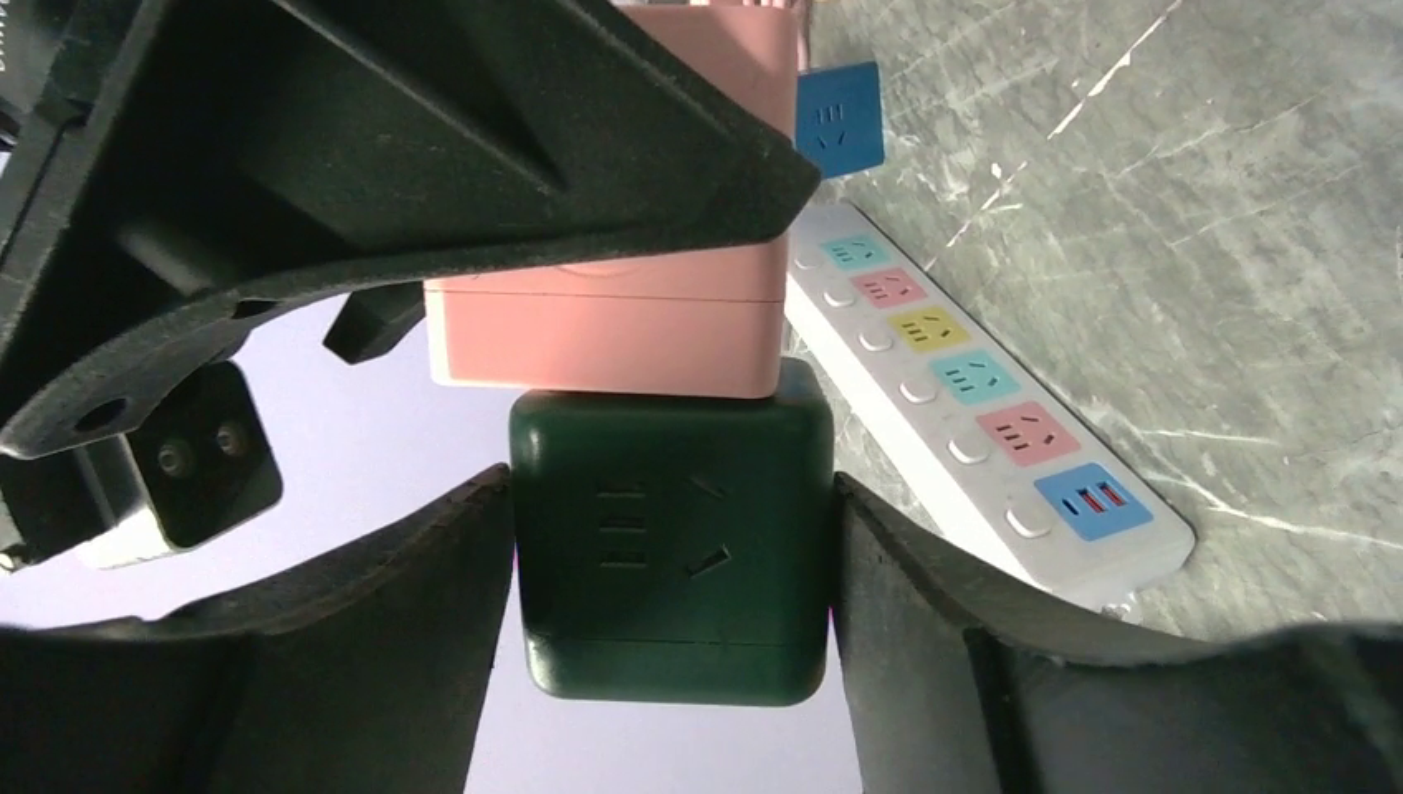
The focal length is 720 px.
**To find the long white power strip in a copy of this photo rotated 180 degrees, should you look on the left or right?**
left

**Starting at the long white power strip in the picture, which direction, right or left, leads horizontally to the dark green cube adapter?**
left

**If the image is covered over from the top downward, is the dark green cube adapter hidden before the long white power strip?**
no

